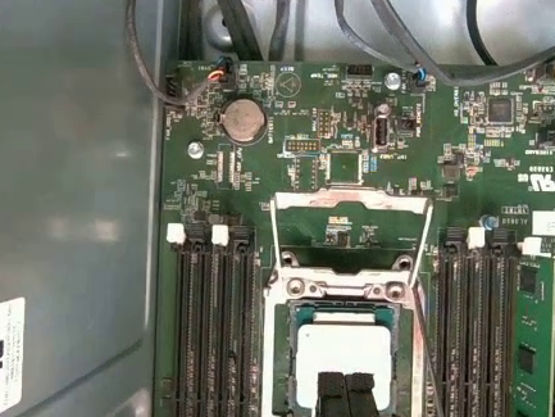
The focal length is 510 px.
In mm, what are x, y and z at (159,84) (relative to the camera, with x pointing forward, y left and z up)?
(246, 56, 59)

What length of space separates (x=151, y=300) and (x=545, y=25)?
23.8cm

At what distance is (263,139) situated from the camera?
247 millimetres

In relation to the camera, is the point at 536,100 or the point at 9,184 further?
the point at 536,100

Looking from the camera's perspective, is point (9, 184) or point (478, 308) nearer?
point (9, 184)

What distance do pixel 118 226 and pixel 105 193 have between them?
18 millimetres

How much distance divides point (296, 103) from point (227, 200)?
5.8cm

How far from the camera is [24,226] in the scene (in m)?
0.151

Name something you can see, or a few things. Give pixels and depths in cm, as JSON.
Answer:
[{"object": "cpu", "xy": [340, 352], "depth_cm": 23.3}, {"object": "cover", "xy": [346, 285], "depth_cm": 23.4}]

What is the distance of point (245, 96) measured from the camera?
0.814ft

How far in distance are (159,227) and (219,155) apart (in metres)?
0.045

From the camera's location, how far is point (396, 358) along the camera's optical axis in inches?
9.30

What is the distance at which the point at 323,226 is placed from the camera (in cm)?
24.3

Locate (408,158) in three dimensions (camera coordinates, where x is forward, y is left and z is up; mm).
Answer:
(239, -63, 24)

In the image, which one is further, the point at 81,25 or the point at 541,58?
the point at 541,58

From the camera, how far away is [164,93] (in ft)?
0.814

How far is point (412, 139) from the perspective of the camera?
0.784ft

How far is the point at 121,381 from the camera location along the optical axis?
21.9 cm
